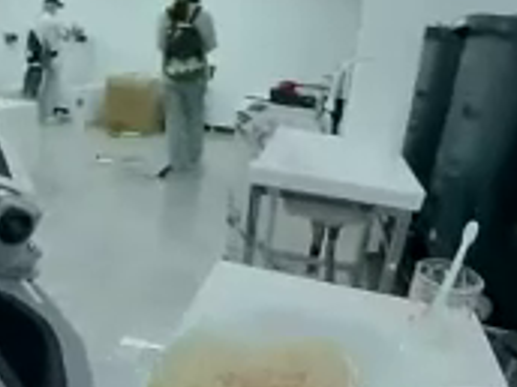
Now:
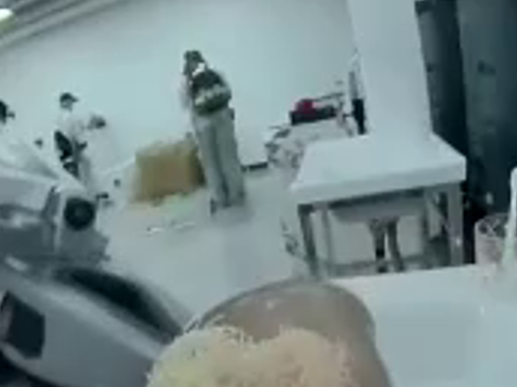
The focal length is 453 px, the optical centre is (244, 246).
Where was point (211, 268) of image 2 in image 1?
[151, 210]
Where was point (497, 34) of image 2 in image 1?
[493, 85]
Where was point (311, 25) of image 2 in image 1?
[318, 12]
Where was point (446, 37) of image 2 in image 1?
[444, 70]
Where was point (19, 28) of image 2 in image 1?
out of view
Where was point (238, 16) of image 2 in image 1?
out of view
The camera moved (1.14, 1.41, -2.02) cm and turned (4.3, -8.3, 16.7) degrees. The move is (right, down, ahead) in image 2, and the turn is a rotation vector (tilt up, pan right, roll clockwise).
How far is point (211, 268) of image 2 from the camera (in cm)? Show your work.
Match in image 1: (151, 210)
Lens distortion: small
Without the rotation = (151, 210) rotated by (-4.3, 8.3, -16.7) degrees = (216, 262)
Disparity in y = 262 - 268 = -6 px, too small to triangulate
Estimated depth ≈ 300.8 cm
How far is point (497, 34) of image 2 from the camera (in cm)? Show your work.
Match in image 1: (493, 85)
Lens distortion: too large to triangulate
Estimated depth ≈ 125.0 cm
